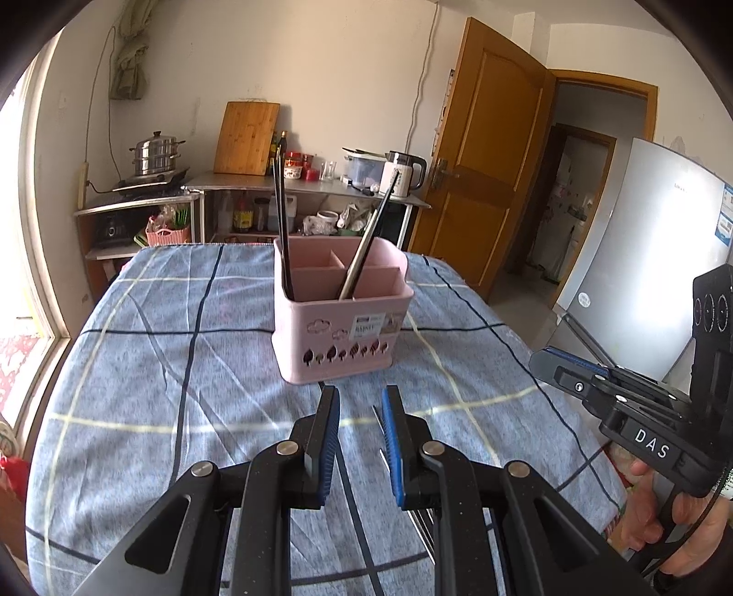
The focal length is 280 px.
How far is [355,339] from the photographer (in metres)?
0.319

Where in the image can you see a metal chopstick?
(367, 248)

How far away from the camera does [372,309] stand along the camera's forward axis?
30.0cm

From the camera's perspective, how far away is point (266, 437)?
25.0cm

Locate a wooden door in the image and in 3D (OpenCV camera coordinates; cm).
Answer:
(486,184), at (74.3, -82.9, 144.4)

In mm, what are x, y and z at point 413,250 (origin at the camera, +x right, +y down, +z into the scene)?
(294, -418, 1606)

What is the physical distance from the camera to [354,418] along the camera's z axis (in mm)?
293

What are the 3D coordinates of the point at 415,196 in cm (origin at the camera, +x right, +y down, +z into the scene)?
(28.8, -68.6, 142.8)

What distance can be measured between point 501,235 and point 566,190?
85.48 inches

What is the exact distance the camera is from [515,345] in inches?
18.33

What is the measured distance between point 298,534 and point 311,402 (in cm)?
14.6

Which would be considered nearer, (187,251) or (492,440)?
(492,440)

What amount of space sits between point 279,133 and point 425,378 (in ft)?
5.159

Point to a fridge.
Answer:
(655, 257)

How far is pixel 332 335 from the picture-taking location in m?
0.301

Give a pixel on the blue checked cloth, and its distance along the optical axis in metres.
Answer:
(161,367), 0.277 metres

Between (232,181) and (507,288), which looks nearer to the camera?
(232,181)

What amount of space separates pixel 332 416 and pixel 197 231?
1.327 meters

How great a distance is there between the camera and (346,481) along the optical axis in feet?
0.762

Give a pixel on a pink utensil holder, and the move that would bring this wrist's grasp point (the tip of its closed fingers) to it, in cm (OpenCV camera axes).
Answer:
(341, 317), offset (-2.2, -3.9, 15.8)

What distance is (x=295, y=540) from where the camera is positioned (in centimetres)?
17.5

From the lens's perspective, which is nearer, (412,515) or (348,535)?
(348,535)
